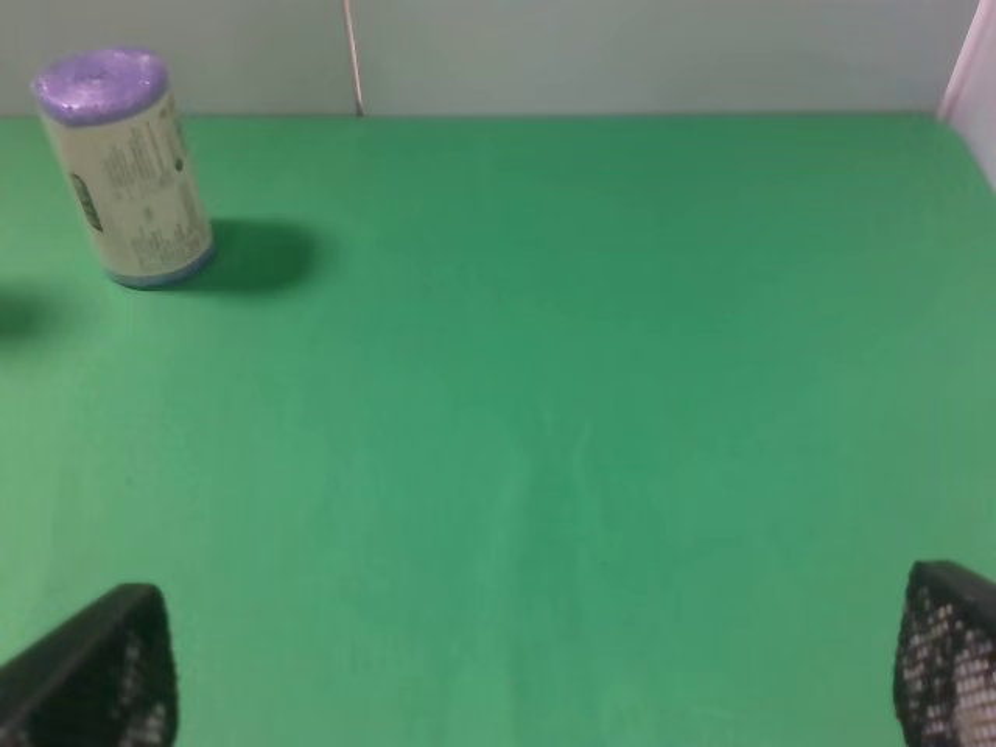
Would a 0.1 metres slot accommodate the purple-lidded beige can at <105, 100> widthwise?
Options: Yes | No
Yes
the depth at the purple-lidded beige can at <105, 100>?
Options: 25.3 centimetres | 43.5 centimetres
43.5 centimetres
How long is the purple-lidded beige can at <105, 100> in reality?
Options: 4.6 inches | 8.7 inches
4.6 inches
